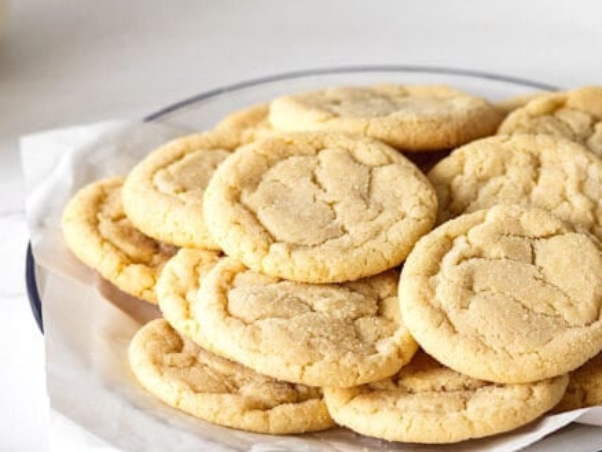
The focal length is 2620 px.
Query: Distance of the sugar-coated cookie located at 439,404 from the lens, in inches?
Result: About 36 inches.
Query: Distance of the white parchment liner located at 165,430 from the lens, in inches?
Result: About 36 inches.
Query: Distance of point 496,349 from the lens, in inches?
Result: About 35 inches.
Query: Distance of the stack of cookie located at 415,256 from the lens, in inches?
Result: About 37 inches.
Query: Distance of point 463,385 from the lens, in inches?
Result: About 36 inches.
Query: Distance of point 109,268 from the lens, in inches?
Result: About 38 inches.
